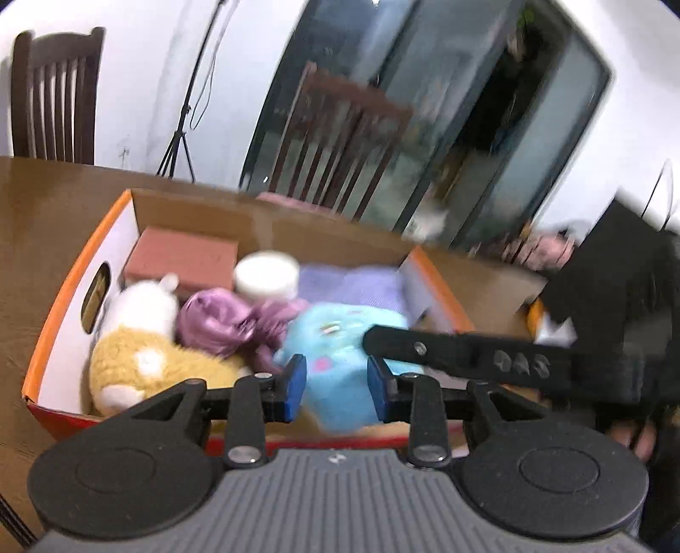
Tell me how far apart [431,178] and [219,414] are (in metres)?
2.146

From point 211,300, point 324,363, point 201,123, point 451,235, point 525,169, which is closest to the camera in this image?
point 324,363

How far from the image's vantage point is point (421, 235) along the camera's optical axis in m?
2.429

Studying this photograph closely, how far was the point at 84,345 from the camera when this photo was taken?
6.21 inches

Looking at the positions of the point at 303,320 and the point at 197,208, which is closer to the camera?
the point at 303,320

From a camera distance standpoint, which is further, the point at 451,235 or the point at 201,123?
the point at 451,235

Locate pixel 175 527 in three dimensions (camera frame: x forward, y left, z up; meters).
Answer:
(0.036, 0.027, -0.041)

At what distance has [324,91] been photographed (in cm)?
91.0

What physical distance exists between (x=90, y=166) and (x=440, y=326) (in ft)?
1.790

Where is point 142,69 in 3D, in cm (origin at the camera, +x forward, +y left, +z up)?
(93.3, 83.5, 91.7)

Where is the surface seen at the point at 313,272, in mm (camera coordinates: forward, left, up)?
(332, 26, 13)

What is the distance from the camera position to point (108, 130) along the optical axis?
2.862 feet

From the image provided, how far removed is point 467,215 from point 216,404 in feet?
8.586

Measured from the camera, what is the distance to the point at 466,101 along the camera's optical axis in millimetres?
1666

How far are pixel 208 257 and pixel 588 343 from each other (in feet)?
2.035

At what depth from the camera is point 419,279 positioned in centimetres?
34.9

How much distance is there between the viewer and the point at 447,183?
3.304 metres

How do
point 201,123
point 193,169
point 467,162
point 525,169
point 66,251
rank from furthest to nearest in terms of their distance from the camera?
point 467,162 > point 525,169 > point 193,169 > point 201,123 > point 66,251

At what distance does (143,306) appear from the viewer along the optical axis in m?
0.187

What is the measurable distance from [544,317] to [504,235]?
221.0 cm

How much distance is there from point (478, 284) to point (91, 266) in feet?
1.886

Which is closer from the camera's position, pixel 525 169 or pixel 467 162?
pixel 525 169

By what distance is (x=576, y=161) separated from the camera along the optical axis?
1941 mm
